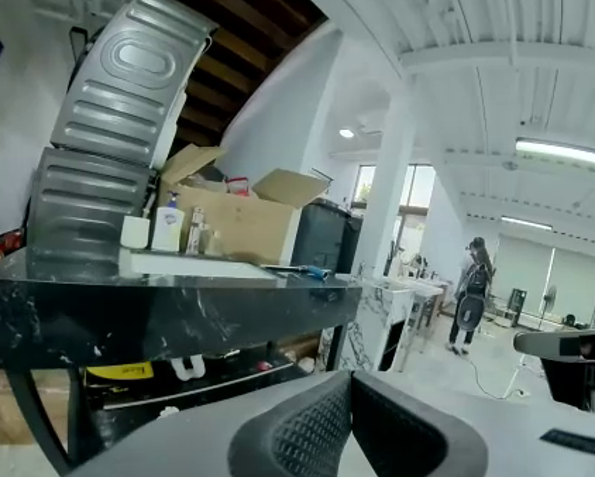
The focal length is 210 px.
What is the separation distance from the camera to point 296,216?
58.37 inches

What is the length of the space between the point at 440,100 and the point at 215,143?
284.8cm

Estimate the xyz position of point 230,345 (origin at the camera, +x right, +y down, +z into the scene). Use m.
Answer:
(-0.166, 0.242, 0.467)

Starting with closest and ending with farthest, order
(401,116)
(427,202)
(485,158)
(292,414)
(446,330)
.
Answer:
(292,414), (401,116), (485,158), (446,330), (427,202)

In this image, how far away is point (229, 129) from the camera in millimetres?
2537

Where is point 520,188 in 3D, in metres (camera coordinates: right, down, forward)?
(4.416, -1.250, 2.888)

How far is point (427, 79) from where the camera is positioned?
1911mm

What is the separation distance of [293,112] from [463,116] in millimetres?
2322

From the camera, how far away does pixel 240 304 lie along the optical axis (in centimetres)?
47.6

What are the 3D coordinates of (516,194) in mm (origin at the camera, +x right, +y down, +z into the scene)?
(4643, -1200, 3153)

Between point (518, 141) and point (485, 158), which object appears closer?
point (518, 141)

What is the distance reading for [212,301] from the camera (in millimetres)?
434

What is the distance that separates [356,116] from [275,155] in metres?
2.029

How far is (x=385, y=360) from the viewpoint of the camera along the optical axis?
1299mm

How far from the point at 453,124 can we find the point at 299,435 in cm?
369.6

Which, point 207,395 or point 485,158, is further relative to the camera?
point 485,158

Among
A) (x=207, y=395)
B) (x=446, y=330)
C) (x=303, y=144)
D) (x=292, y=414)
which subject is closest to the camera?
(x=292, y=414)

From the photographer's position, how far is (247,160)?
209.8 centimetres

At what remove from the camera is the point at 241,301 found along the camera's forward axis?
0.478m

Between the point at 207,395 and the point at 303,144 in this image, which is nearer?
the point at 207,395

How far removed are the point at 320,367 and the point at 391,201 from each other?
1.658m

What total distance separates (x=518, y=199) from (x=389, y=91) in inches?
168.98

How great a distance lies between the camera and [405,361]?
5.499 ft
